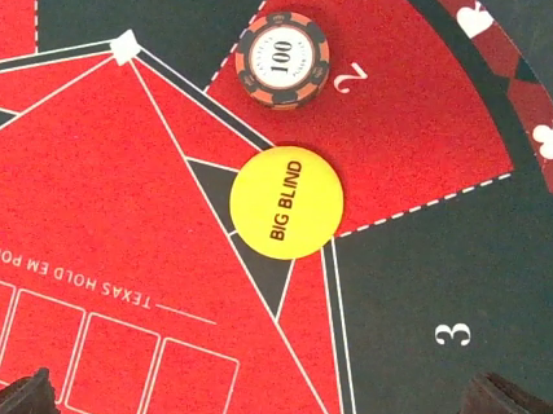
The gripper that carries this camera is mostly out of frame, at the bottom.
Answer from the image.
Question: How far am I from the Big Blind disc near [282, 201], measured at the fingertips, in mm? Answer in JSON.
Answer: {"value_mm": 130}

